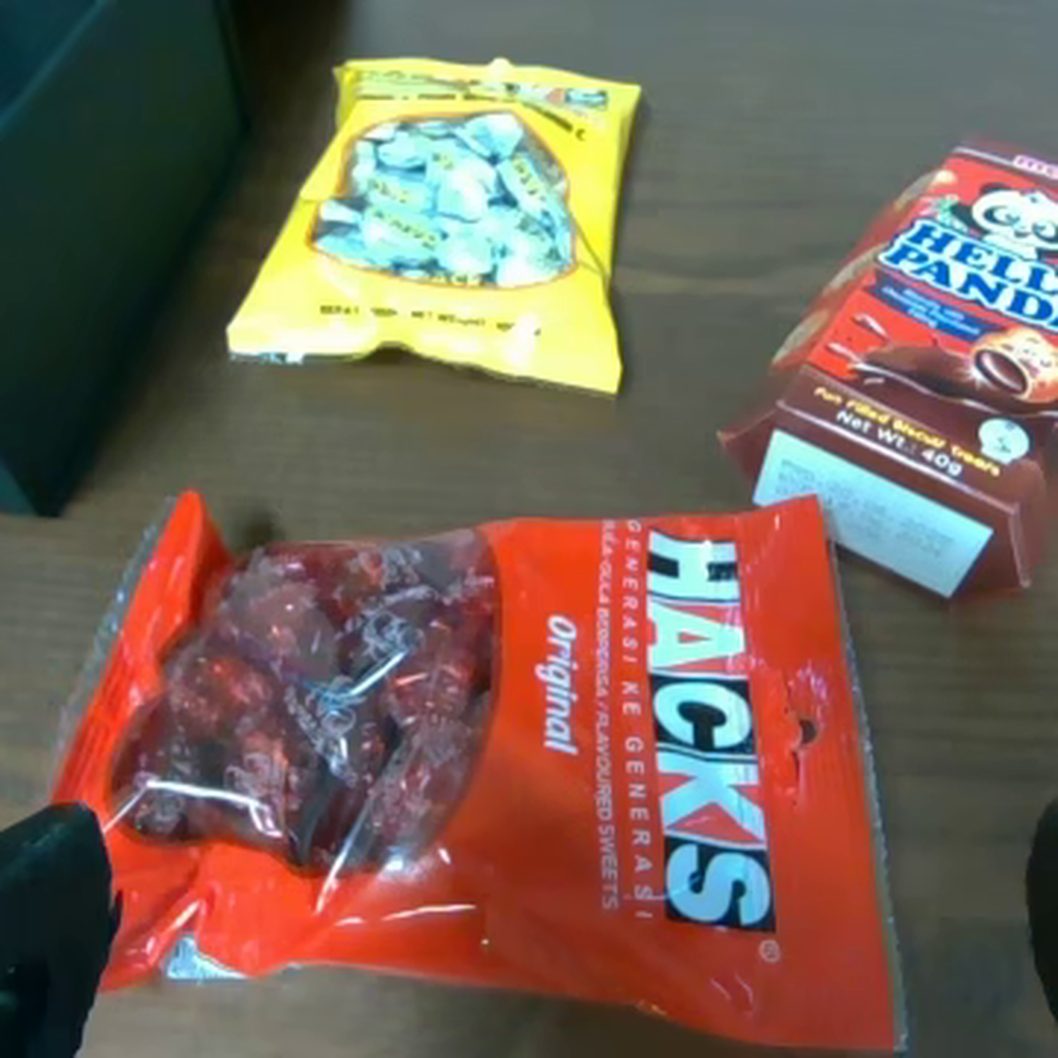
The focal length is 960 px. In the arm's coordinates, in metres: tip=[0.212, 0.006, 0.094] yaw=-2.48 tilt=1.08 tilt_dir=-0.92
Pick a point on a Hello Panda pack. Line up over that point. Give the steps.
Hello Panda pack: at (921, 421)
Spot straight below the gripper: (544, 1048)
Gap right in the picture ≈ 0.084 m
Gap up in the picture ≈ 0.123 m
Picture right, in the arm's axes = (cos(yaw), sin(yaw)) = (cos(-2.48), sin(-2.48)) = (-0.789, -0.614)
Picture up, in the arm's axes = (-sin(yaw), cos(yaw)) = (0.614, -0.789)
Move = gap right * picture right + gap up * picture up = 0.084 * (-0.789, -0.614) + 0.123 * (0.614, -0.789) = (0.009, -0.149) m
Goal = tip + move = (0.212, 0.006) + (0.009, -0.149) = (0.221, -0.143) m
Length of the move = sqrt(0.009^2 + (-0.149)^2) = 0.149 m
Lined up to begin with (within 0.02 m)? 0.149 >= 0.02, so no
